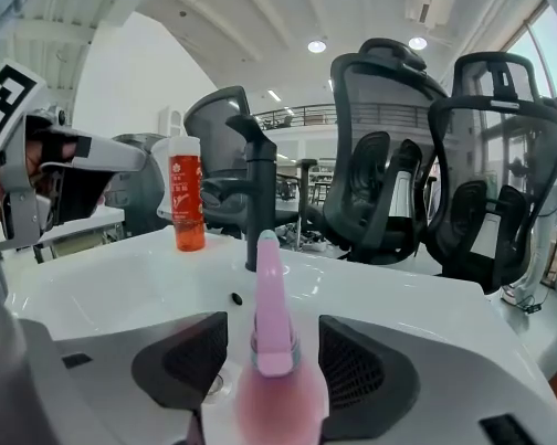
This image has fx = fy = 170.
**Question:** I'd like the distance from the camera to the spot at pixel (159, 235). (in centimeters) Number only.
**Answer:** 36.3

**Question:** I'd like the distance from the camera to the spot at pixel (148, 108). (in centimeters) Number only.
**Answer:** 190.9

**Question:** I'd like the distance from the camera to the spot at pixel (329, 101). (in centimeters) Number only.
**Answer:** 478.5

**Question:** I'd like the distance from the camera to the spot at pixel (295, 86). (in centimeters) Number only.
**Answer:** 487.2

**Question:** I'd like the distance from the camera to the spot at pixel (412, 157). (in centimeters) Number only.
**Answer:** 45.0

